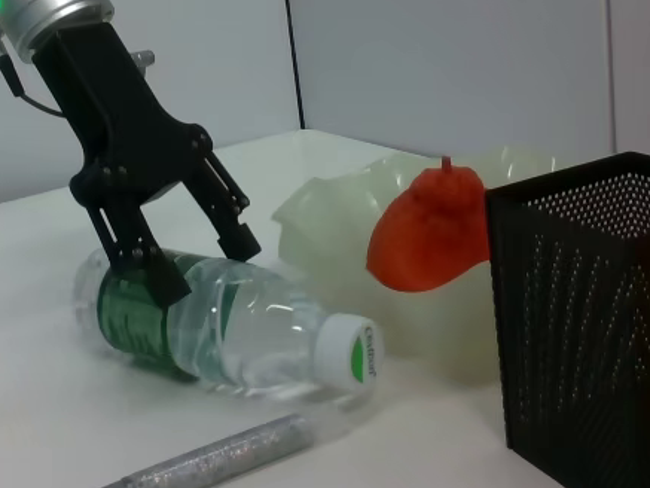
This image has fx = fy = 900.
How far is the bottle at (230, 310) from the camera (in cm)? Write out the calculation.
True size ≈ 5.9 cm
Opposite edges: (216, 384), (240, 263)
Size in the image = √((240 - 216)² + (384 - 263)²) = 123 px
Distance = focal length × true size / size in the image = 900 × 5.9 / 123 = 43.2 cm
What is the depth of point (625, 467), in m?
0.31
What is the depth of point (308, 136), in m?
0.96
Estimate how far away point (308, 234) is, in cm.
51.8
